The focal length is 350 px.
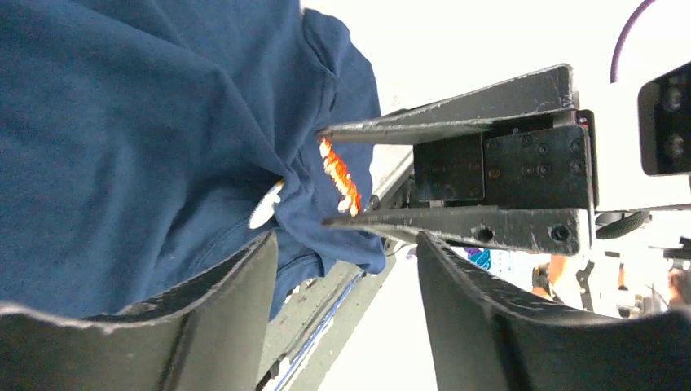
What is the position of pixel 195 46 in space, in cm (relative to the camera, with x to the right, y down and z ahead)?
(-9.8, -9.5, 22.1)

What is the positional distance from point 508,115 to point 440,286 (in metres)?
0.099

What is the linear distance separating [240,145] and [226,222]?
65 mm

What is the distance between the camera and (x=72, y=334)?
0.042 m

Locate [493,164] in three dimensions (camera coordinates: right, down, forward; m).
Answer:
(0.078, -0.018, 0.192)

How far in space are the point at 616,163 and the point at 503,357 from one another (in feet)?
0.468

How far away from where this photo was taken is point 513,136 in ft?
0.602

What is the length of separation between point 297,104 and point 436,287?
20.9 cm

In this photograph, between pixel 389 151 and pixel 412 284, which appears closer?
pixel 389 151

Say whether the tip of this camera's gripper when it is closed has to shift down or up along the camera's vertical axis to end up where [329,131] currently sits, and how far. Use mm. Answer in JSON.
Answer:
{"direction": "up", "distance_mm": 51}

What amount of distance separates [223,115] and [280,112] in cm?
8.5

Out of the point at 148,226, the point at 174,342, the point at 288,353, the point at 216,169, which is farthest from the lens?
the point at 288,353

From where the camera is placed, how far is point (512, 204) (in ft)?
0.610

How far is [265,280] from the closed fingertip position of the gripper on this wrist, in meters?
0.039

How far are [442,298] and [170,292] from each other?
0.251 feet

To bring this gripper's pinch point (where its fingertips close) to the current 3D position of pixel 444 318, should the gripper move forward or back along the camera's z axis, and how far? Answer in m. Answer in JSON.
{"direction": "back", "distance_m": 0.043}

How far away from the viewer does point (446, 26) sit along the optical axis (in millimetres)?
642

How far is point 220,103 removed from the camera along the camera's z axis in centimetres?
19.7

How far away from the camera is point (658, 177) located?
15.5cm

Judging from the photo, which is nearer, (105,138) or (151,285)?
(105,138)

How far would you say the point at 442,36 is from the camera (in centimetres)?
63.3

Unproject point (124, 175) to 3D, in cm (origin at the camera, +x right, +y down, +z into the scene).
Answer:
(-12.2, -1.1, 18.8)

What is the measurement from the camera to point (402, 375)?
0.539 meters

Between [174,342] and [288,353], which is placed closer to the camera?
[174,342]

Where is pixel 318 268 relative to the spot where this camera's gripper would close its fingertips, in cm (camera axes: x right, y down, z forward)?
(-3.0, 5.0, 19.0)

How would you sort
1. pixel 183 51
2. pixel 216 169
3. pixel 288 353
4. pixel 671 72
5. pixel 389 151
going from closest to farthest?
1. pixel 671 72
2. pixel 183 51
3. pixel 216 169
4. pixel 288 353
5. pixel 389 151

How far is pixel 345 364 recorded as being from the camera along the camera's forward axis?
0.392 meters
